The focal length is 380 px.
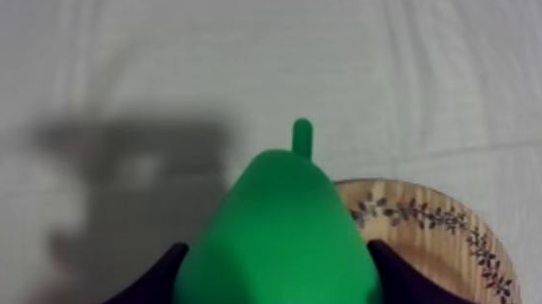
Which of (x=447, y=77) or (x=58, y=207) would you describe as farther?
(x=447, y=77)

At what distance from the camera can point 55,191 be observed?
270 mm

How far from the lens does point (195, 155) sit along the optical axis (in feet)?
0.964

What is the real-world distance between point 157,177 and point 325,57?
179 millimetres

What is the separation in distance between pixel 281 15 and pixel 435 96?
16.8 centimetres

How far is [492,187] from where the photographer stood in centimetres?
32.1

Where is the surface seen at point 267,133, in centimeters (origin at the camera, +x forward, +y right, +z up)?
(30.8, -0.3, 1.5)

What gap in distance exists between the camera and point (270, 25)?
0.327 meters

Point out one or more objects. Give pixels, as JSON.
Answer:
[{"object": "pear", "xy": [278, 247]}]

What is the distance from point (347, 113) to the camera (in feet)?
1.065

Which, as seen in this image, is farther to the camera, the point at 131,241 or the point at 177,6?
the point at 177,6

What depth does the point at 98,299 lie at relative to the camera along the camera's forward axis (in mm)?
263

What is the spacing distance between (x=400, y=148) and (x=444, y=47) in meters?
0.129

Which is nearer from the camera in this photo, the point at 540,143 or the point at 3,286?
the point at 3,286

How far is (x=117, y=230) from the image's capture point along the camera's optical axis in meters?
0.275

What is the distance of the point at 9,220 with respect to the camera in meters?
0.258

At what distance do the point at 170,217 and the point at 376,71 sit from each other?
0.732 feet

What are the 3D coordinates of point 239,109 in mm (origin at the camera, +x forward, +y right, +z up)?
(308, -26, 35)
